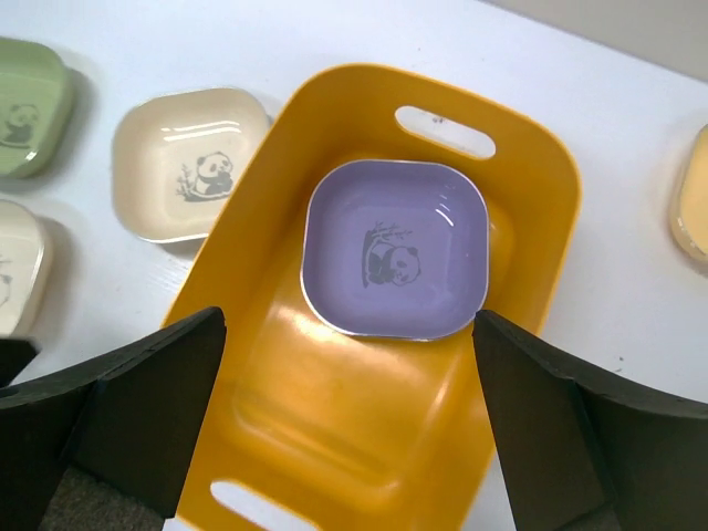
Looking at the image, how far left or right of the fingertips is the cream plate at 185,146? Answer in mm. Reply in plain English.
Laterally, the cream plate at 185,146 lies away from the gripper tips by 169 mm left.
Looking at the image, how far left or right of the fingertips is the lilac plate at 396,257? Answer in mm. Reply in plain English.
Laterally, the lilac plate at 396,257 lies away from the gripper tips by 32 mm right.
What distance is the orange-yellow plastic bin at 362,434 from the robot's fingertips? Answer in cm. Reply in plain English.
From the end effector fingertips to the orange-yellow plastic bin at 362,434 it is 23.6 cm.
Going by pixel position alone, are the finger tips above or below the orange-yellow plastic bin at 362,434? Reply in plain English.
The finger tips appear above the orange-yellow plastic bin at 362,434 in the 2D image.
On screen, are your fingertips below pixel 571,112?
Yes.
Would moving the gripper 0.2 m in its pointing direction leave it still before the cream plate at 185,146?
yes
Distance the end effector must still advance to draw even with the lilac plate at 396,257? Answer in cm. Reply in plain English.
Along where the gripper points, the separation between its tips and the lilac plate at 396,257 is 16.0 cm.
